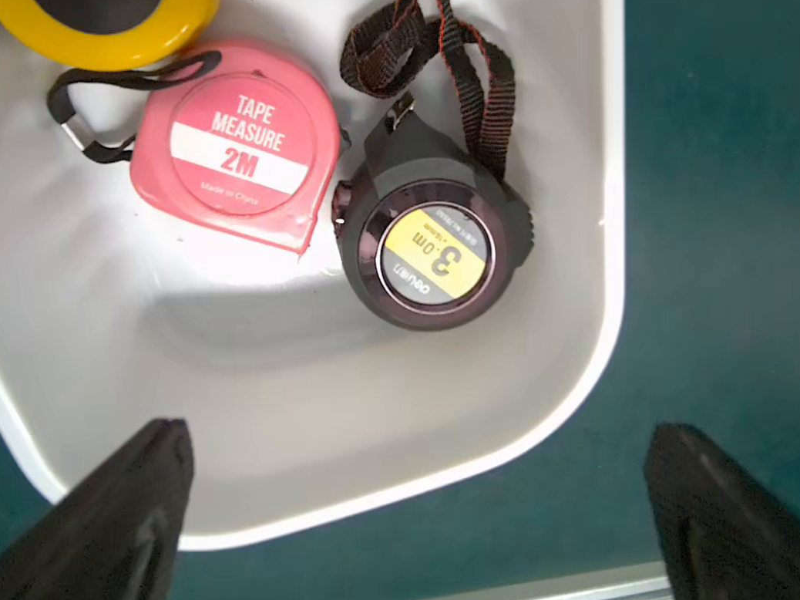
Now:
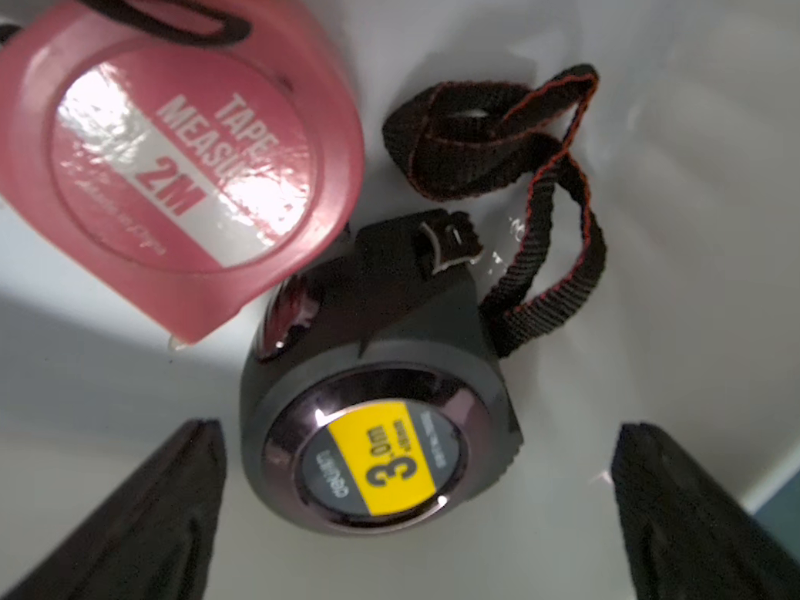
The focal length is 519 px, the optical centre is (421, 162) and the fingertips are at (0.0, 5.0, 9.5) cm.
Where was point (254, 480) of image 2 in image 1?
[376, 310]
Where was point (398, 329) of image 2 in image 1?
[382, 167]
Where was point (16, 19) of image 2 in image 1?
[135, 129]
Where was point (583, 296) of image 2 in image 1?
[511, 95]
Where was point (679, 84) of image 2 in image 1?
out of view
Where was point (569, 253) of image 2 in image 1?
[486, 75]
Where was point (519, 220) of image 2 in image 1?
[450, 77]
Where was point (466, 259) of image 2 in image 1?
[408, 109]
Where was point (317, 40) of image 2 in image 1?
[265, 46]
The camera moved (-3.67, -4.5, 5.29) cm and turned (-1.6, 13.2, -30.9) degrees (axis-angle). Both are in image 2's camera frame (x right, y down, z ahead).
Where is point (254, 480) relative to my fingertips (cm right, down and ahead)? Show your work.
Same point in image 1: (376, 310)
Lens distortion: small
With the camera's turn undone = (376, 310) rotated by (1.6, -13.2, 30.9) degrees = (186, 225)
Shift in y = 225 − 480 = -255 px
Pixels from centre = 225 − 162 = 63 px
Depth = (focal length × move down − pixels from centre × move ahead) ÷ shift = (519 × (-4.5) − 63 × 5.29) ÷ (-255) = (-2335.5 − 333.27) ÷ (-255) = -2668.77 ÷ (-255) = 10.5 cm
Right of the camera ≈ -3.4 cm
Down from the camera ≈ 6.0 cm
From the fingertips = (right, down, depth) − fingertips = (-3.4, 6.0, 10.5) − (0.0, 5.0, 9.5) = (-3.4, 1.0, 1.0) cm
Would closing now pinch that exact spot? maybe
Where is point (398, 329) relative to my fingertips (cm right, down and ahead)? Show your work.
Same point in image 1: (382, 167)
Lens distortion: small
With the camera's turn undone = (382, 167) rotated by (1.6, -13.2, 30.9) degrees = (270, 99)
Shift in y = 99 − 329 = -230 px
Pixels from centre = 99 − 162 = -63 px
Depth = (focal length × move down − pixels from centre × move ahead) ÷ shift = (519 × (-4.5) − (-63) × 5.29) ÷ (-230) = (-2335.5 − (-333.27)) ÷ (-230) = -2002.23 ÷ (-230) = 8.7 cm
Right of the camera ≈ -0.4 cm
Down from the camera ≈ 2.6 cm
From the fingertips = (right, down, depth) − fingertips = (-0.4, 2.6, 8.7) − (0.0, 5.0, 9.5) = (-0.4, -2.4, -0.8) cm
Would closing now pinch that exact spot? no
